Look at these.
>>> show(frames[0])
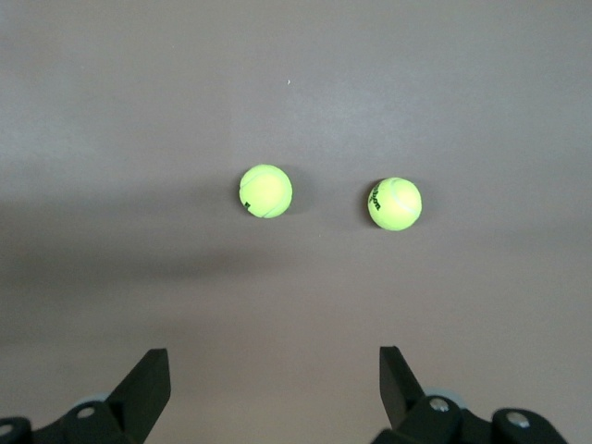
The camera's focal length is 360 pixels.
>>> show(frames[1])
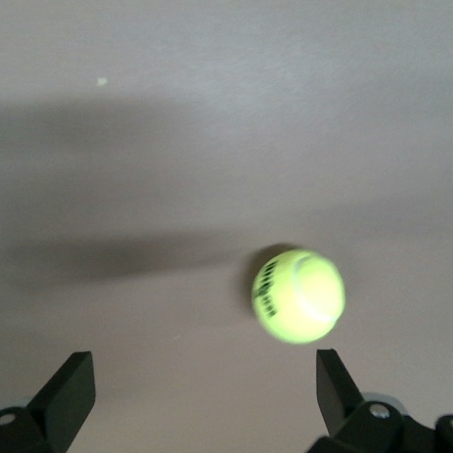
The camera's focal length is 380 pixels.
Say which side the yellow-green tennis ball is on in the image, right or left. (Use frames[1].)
right
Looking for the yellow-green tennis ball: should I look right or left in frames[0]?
right
